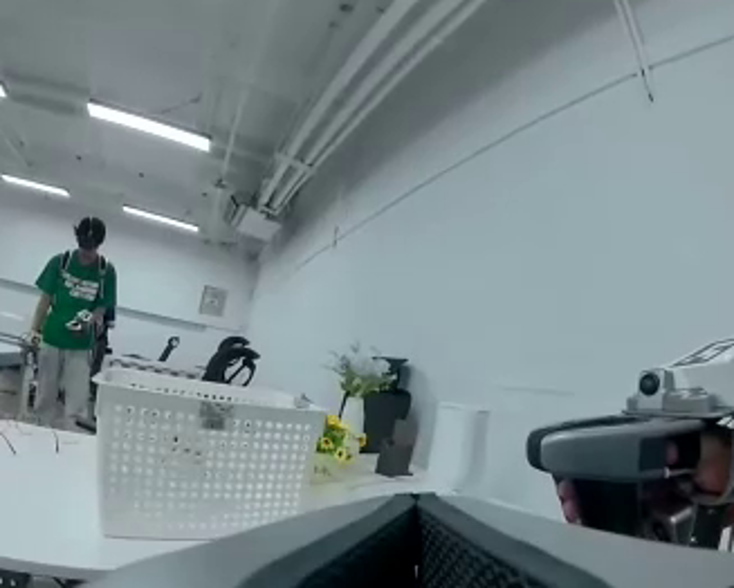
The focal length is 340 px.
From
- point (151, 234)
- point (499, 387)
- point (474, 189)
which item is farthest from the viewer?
point (151, 234)

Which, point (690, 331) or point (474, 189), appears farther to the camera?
point (474, 189)

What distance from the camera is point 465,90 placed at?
72.31 inches

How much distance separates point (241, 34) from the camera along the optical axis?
103.77 inches

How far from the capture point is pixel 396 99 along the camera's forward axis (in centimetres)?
272.6

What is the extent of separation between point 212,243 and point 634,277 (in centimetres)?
613.4

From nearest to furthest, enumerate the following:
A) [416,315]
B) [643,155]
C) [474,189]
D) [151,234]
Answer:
[643,155]
[474,189]
[416,315]
[151,234]

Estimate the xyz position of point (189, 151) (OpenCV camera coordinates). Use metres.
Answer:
(-2.432, -1.957, 4.347)

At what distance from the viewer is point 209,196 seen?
559.5 centimetres

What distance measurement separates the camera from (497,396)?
1135 millimetres

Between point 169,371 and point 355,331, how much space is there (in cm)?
250.2

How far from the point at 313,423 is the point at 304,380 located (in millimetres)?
2574

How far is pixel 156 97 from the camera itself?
3.398 m

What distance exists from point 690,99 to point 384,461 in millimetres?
1462

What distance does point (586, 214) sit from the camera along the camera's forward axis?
982 millimetres

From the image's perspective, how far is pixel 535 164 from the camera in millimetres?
1238

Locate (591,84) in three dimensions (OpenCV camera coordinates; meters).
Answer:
(0.836, -0.845, 1.053)

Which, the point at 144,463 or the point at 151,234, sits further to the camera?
the point at 151,234

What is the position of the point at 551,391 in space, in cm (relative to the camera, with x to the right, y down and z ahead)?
(57.9, 30.5, 94.6)

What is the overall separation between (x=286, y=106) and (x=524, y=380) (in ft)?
12.116

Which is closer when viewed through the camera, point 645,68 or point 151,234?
point 645,68

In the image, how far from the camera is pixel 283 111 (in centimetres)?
358.8

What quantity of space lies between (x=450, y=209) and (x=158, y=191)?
5615 mm
